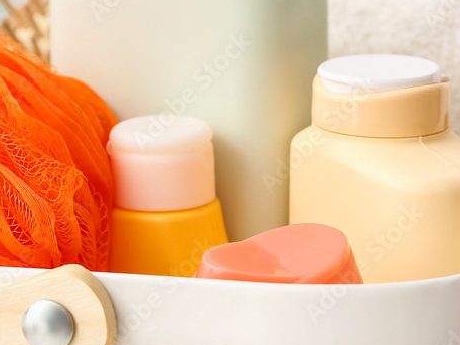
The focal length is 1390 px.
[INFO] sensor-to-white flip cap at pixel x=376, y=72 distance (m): 0.409
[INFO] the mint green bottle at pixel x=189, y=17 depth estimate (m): 0.439
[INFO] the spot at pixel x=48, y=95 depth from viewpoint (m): 0.419
